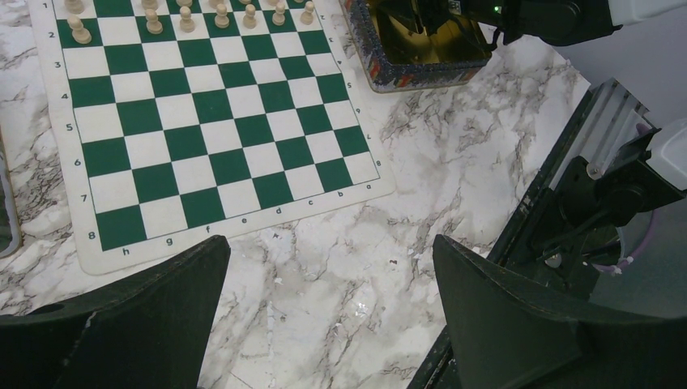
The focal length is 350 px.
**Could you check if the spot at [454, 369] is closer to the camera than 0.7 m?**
Yes.

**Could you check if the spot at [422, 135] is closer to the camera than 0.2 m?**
No.

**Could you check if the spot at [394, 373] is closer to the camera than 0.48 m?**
Yes.

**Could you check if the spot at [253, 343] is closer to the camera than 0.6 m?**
Yes.

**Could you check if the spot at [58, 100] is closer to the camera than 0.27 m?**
No.

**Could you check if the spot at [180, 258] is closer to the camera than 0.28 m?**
Yes.

